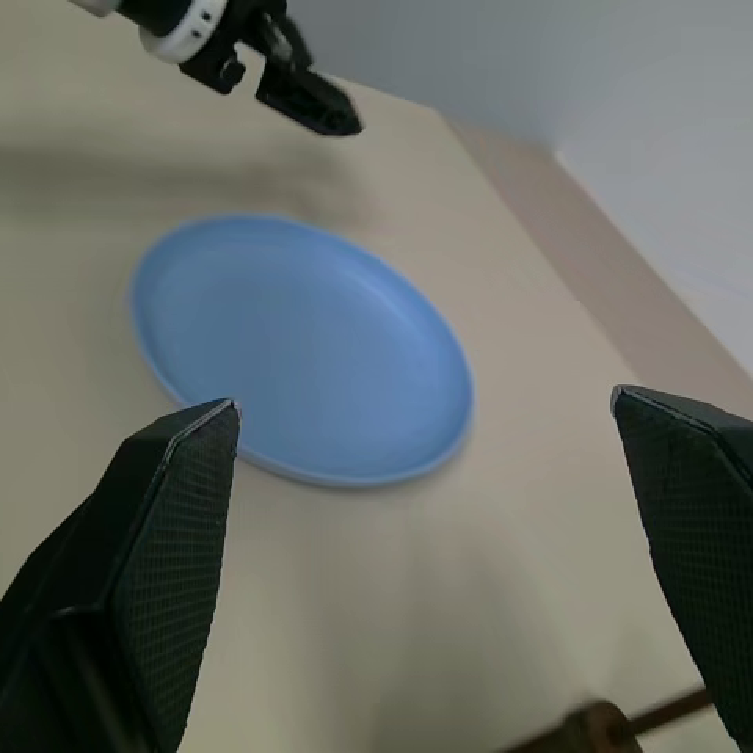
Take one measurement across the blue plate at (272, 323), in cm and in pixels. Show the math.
Physical span ≈ 18.8 cm
Opposite edges: (170, 235), (436, 465)
Span in the image = √((436 - 170)² + (465 - 235)²) = 352 px
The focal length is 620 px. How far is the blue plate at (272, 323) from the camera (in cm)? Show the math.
Distance = focal length × physical span / span in the image = 620 × 18.8 / 352 = 33.1 cm
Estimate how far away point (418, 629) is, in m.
0.268
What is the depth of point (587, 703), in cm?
27.9
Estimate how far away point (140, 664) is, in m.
0.062
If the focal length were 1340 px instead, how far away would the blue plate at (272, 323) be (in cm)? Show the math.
Distance = focal length × physical span / span in the image = 1340 × 18.8 / 352 = 71.6 cm
